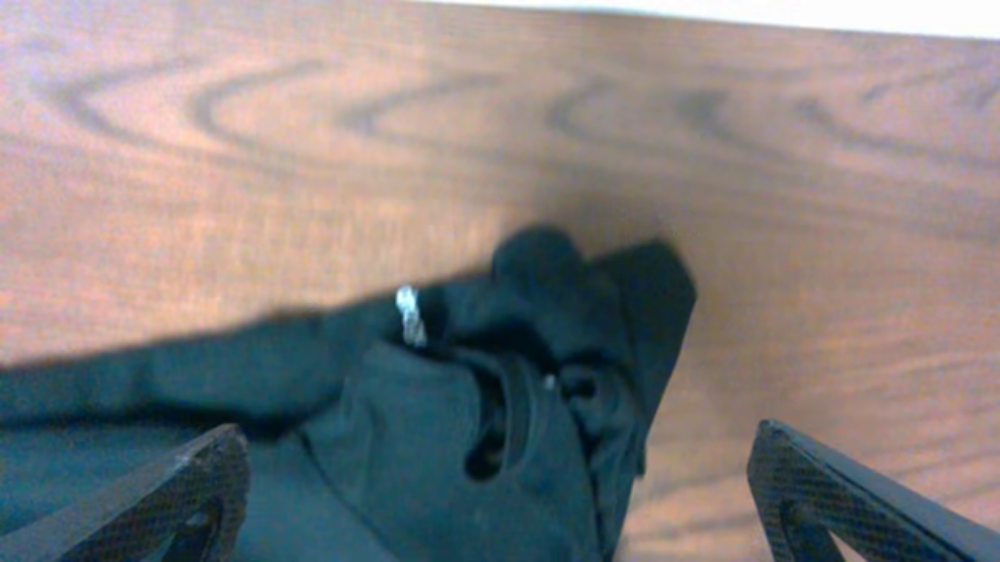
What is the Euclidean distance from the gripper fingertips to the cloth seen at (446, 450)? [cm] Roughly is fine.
approx. 18 cm
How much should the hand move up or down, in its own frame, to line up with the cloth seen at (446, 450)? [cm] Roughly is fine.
12 cm down
